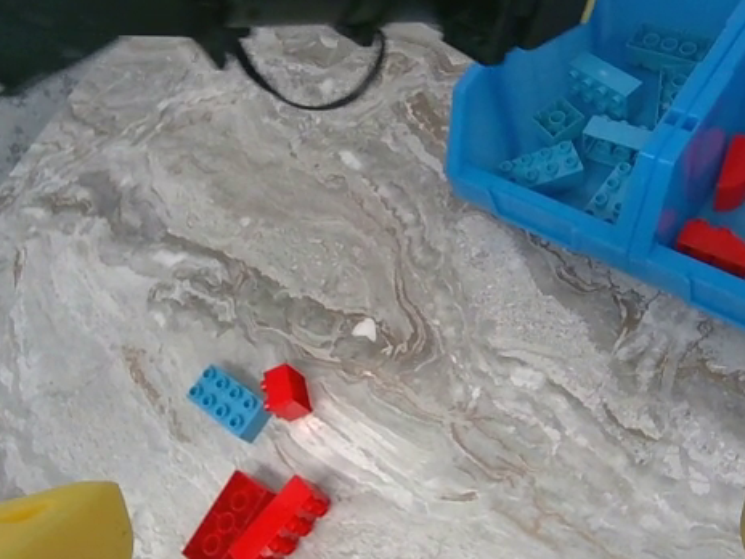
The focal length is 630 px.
<question>Which way is the loose light blue brick @ (230, 402) from the fingertips, left or right, and how far?
(A) 0.151 metres to the left (B) 0.151 metres to the right</question>
<answer>A</answer>
<question>Fingertips to the small red brick @ (286, 389), what's the distance?
(A) 0.804 metres (B) 0.178 metres (C) 0.378 metres (D) 0.083 metres</question>
<answer>C</answer>
<question>Determine if the end effector, advanced 0.6 metres along its pointing direction, would still be short of the loose light blue brick @ (230, 402).
(A) Yes (B) No</question>
<answer>B</answer>
